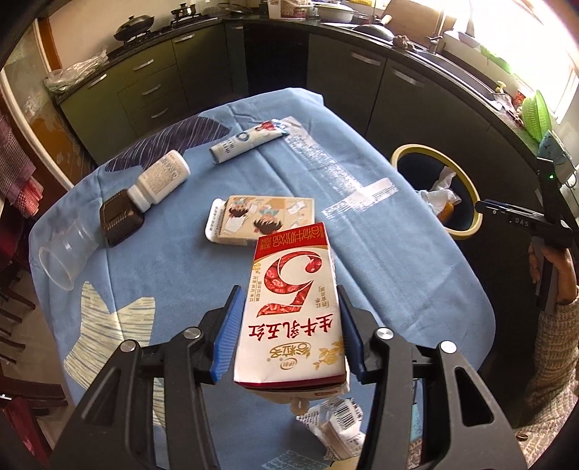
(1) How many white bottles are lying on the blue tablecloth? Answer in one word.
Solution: One
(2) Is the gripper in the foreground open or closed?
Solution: Closed around a carton
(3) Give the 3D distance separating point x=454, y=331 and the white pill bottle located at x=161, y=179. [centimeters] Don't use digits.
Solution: forty centimetres
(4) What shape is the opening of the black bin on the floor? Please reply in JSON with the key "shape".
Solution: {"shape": "round"}
